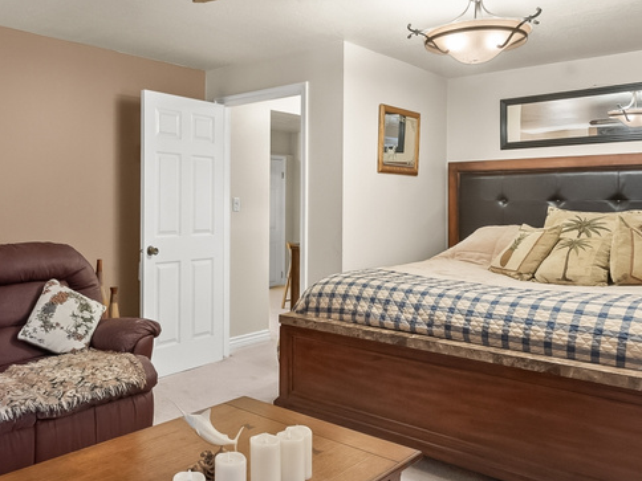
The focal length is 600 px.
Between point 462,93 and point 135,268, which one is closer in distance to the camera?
point 135,268

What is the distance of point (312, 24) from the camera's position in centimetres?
368

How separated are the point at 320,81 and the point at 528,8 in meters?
1.36

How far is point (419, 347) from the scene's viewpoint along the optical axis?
2.94 metres

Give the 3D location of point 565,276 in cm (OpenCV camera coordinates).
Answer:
(137, 20, 371)

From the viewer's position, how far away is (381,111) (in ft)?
14.6

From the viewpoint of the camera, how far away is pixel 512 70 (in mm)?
5075

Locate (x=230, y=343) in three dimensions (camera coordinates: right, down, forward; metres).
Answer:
(-0.80, 0.88, 5.07)

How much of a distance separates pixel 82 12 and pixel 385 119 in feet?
7.36

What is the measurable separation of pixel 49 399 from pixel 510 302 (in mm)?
2073

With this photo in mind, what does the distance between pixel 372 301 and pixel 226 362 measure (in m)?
1.96

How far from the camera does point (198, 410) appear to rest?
357cm

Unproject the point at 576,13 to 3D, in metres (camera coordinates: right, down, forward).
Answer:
(1.42, -1.30, 3.66)

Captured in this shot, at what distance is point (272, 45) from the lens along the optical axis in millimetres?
4129

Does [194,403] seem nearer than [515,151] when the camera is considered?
Yes

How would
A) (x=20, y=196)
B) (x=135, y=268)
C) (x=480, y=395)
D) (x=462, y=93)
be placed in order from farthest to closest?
(x=462, y=93) → (x=135, y=268) → (x=20, y=196) → (x=480, y=395)

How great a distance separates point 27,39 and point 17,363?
2105 mm

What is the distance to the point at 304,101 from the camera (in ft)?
14.0

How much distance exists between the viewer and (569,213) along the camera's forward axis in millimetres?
4201

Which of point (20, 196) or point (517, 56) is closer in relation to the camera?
point (20, 196)

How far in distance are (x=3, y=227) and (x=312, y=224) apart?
2080 mm

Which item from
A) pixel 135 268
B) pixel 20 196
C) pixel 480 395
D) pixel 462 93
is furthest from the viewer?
pixel 462 93

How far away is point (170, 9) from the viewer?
10.7ft
